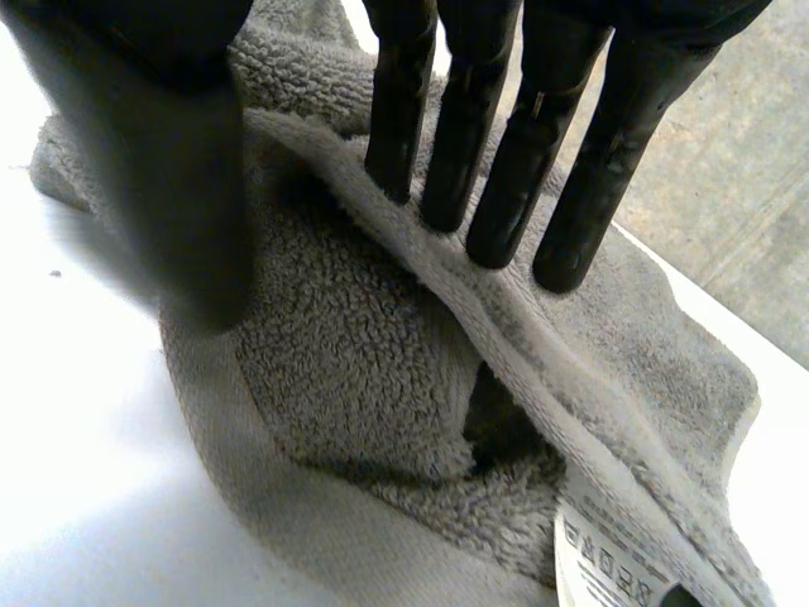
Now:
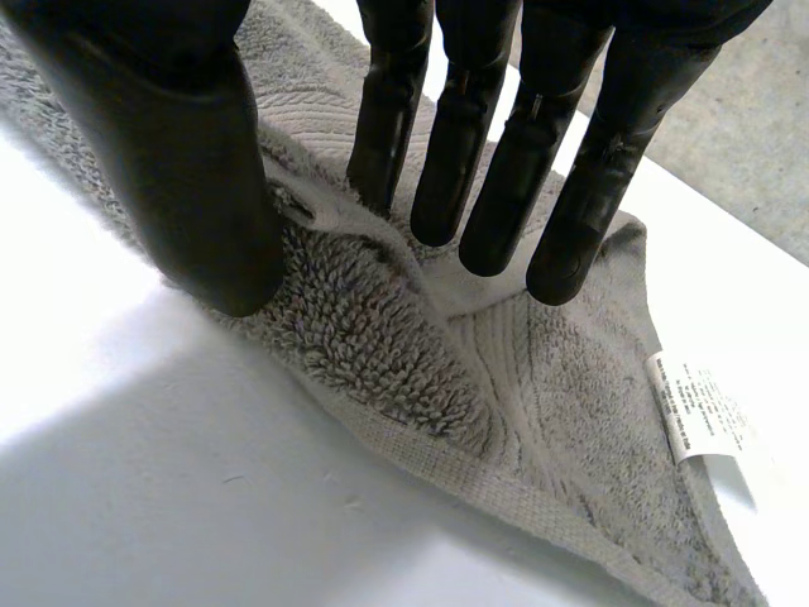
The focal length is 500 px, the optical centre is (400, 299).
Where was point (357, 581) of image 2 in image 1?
out of view
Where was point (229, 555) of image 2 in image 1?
out of view
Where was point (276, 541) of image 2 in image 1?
out of view
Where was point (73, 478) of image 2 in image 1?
out of view
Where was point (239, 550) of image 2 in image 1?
out of view
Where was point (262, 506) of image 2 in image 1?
out of view
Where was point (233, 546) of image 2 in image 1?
out of view
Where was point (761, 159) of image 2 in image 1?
out of view
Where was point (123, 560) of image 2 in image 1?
out of view
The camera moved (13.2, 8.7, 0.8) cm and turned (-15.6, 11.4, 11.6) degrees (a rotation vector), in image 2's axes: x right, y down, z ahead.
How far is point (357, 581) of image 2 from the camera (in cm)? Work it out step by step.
In image 1: out of view, so can't triangulate
Depth ≈ 9.1 cm
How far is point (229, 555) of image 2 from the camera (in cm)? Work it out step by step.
In image 1: out of view, so can't triangulate
Depth ≈ 8.5 cm
